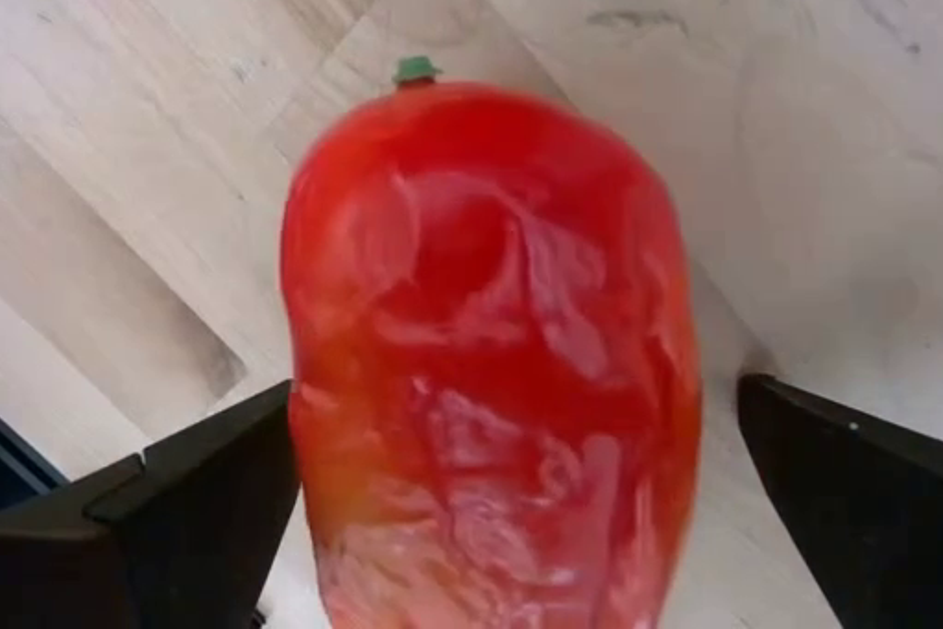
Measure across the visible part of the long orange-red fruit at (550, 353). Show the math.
True span ~ 5.4 cm
Edge pixels: (294, 353), (696, 353)
Span in the image = 696 - 294 = 402 px
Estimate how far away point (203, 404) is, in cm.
15.0
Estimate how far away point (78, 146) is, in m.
0.126
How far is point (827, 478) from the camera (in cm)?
8.4
